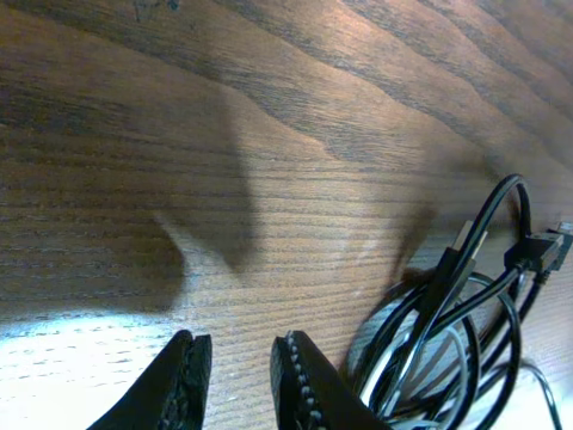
Q: What lateral offset do the fingertips have to make up to be aligned with the small plug at x=543, y=250?
A: Right: 0.13 m.
Q: Along the approach axis, how far is the small plug at x=543, y=250 ahead of the jaws?
A: About 0.07 m.
